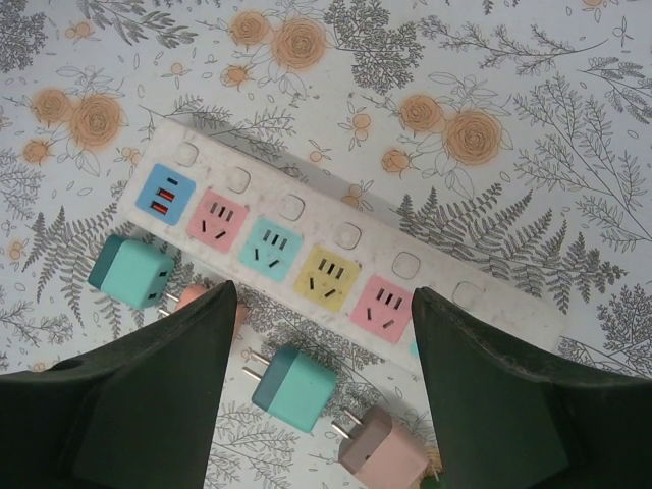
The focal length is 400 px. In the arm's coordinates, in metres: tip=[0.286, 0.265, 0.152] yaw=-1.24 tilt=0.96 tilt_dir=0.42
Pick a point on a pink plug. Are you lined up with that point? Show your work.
Pink plug: pixel (392, 459)
Spot straight below the gripper: (347, 287)
Error right in the picture ≈ 0.028 m
Error up in the picture ≈ -0.109 m
Picture right, in the arm's axes = (cos(yaw), sin(yaw)) = (cos(-1.24), sin(-1.24)) = (0.325, -0.946)
Picture up, in the arm's axes = (-sin(yaw), cos(yaw)) = (0.946, 0.325)
Move = error right × picture right + error up × picture up = 0.028 × (0.325, -0.946) + (-0.109) × (0.946, 0.325) = (-0.094, -0.062) m
Target = tip + move = (0.286, 0.265) + (-0.094, -0.062) = (0.192, 0.203) m
Length of the move = √((-0.094)² + (-0.062)²) = 0.113 m
Lined up (within 0.02 m)? 0.113 ≥ 0.02, so no
